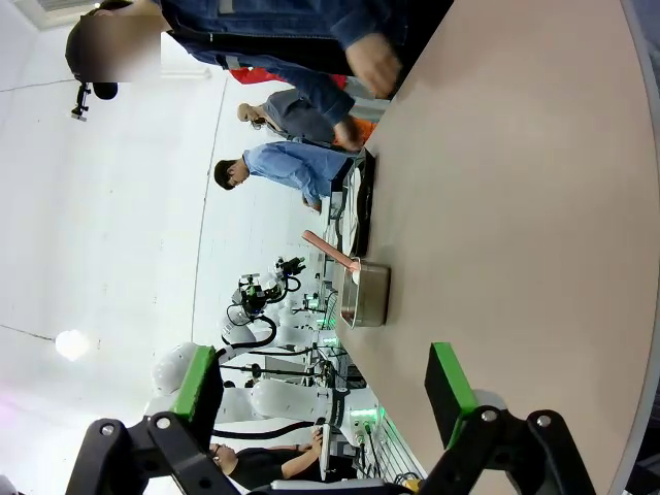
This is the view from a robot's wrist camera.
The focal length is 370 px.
**The point at column 203, row 276 is how far from the camera? Give it in m. Round it. Answer in JSON.**
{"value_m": 4.8}

**Say the depth of the point at column 95, row 278. Give it in m. Round it. Answer in JSON.**
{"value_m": 4.0}

**What depth would a depth sensor at the camera report for the point at column 220, row 215? Give it in m. Round it. Answer in JSON.**
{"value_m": 4.8}

**Measured from the camera, is the point at column 53, row 157 farther than the point at column 454, row 34? Answer in JSON.**
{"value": true}

**Work out how much farther the point at column 54, row 106 lies from the camera than the point at column 146, row 459 does. Give it in m. Round it. Answer in JSON.**
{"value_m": 3.6}

**If I drew a straight line from the point at column 95, row 278 to the point at column 146, row 459, how long would it be? Give it in m. Round it. Answer in JSON.**
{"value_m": 4.9}

